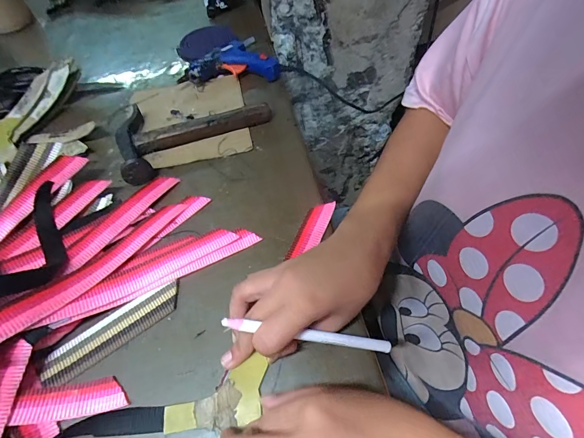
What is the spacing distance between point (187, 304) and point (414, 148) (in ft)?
0.866

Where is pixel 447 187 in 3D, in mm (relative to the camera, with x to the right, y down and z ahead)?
(113, -23, 232)

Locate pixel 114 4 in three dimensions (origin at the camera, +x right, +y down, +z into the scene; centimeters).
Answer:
(-35.5, -43.1, 63.8)

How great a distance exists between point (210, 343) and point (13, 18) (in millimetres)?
767

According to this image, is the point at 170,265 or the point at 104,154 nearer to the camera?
the point at 170,265

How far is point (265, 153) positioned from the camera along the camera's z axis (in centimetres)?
39.2

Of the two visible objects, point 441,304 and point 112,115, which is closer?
point 441,304

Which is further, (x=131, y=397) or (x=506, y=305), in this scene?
(x=131, y=397)

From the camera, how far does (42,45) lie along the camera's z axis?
65.1 cm

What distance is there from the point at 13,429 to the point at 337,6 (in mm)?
528

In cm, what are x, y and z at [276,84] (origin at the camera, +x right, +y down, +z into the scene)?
(-2.3, -19.4, 45.9)

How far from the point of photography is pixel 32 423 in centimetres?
23.1

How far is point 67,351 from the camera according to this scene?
0.272 m

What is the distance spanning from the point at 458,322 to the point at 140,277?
0.280 metres

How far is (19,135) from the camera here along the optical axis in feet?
1.362

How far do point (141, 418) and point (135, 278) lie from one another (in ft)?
0.383

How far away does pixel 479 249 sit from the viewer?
213 millimetres

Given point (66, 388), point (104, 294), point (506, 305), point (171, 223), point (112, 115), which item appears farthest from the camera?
point (112, 115)

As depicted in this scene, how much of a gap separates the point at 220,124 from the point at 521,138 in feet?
1.032

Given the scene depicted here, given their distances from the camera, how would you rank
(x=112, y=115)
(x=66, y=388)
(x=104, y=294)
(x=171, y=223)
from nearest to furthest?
(x=66, y=388)
(x=104, y=294)
(x=171, y=223)
(x=112, y=115)

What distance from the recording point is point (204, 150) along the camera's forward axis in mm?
395

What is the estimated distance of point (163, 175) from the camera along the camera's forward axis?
37.4cm

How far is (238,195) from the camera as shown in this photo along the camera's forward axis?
1.171 ft
